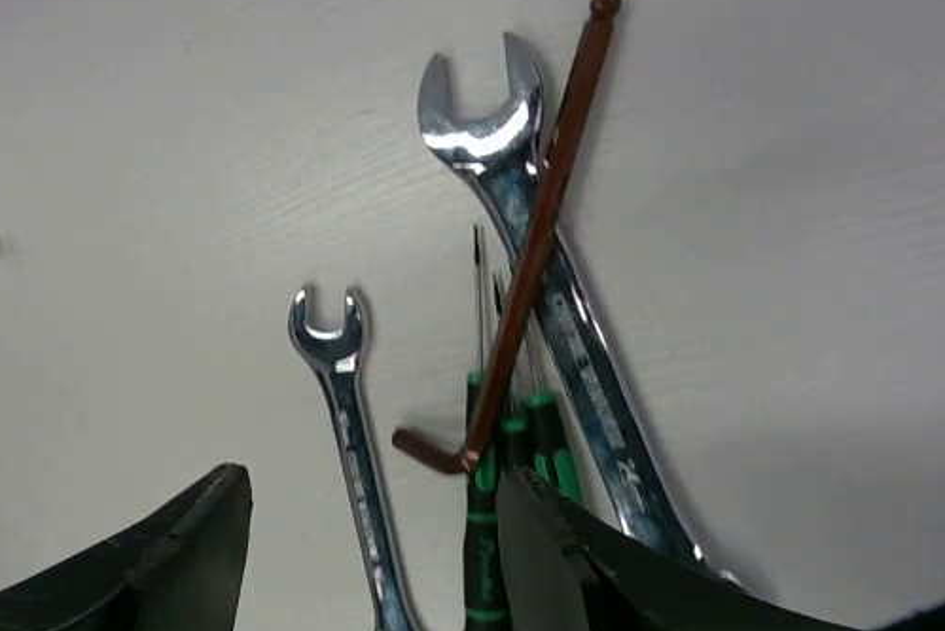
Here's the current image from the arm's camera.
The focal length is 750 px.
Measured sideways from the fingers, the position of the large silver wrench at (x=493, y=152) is four centimetres right.
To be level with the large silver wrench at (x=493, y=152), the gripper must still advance thirteen centimetres.
